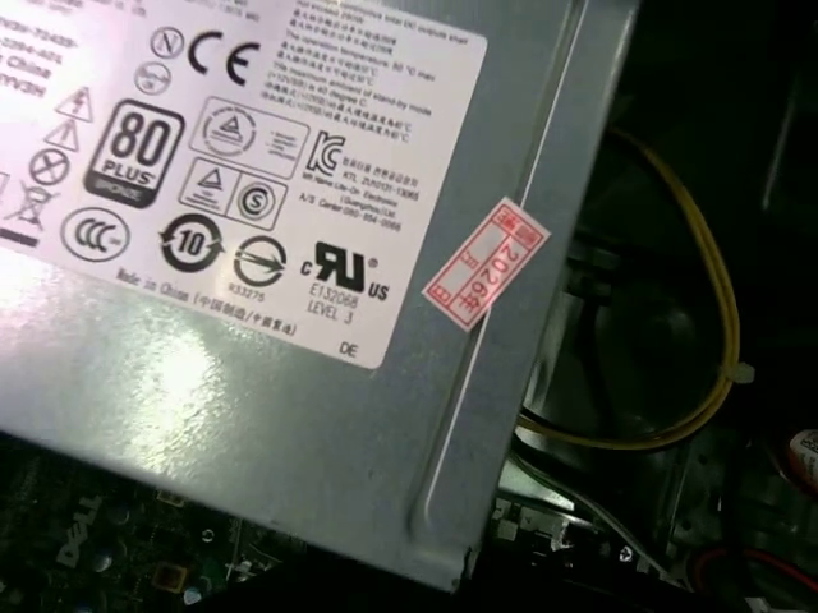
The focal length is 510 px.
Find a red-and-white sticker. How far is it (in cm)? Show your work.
Location: (473, 280)
Edges: (445, 312), (529, 215)
Apparent size = √((529 - 445)² + (312 - 215)²) = 128 px
Physical size ≈ 1.5 cm
Distance = focal length × physical size / apparent size = 510 × 1.5 / 128 = 6.0 cm
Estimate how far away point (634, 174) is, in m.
0.15
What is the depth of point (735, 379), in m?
0.13
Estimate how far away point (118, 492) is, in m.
0.19
